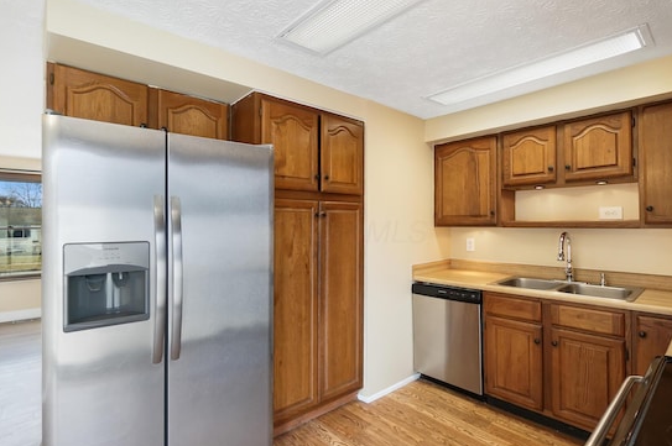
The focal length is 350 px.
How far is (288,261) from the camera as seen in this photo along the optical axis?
2.37m

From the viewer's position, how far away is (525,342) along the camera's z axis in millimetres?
2453

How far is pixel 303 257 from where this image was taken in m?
2.45

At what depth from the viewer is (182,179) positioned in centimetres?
165

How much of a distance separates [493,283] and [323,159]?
1.66 m

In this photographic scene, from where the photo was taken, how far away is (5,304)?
5249 millimetres

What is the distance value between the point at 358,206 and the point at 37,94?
107 inches

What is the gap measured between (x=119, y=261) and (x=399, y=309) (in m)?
2.23

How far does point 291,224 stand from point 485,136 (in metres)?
1.91

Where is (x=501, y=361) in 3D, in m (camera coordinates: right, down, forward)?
(1.25, 1.05, 2.58)

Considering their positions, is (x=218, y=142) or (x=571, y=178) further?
(x=571, y=178)

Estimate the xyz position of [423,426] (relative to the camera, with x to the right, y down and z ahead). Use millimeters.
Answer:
(621, 1440, 2415)

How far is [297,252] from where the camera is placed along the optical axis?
2418 millimetres

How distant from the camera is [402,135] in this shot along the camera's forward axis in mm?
3168

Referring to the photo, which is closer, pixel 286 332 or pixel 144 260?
pixel 144 260

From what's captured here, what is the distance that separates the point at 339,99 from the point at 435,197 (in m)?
1.40

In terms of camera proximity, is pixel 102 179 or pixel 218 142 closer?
pixel 102 179

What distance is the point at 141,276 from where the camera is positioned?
157 cm

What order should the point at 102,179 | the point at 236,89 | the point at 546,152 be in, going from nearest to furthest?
the point at 102,179 < the point at 236,89 < the point at 546,152

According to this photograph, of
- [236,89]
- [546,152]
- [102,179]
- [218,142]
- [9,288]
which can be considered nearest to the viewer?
[102,179]

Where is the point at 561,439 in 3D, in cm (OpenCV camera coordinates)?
(149, 143, 223)

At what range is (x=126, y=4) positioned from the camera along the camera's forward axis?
5.54 feet

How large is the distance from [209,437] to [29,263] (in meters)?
5.55
